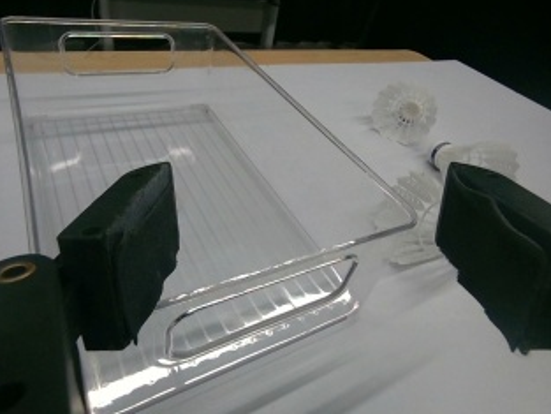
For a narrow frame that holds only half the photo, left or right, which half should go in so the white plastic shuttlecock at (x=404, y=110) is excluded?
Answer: Left
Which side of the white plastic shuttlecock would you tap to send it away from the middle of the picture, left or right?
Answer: Left
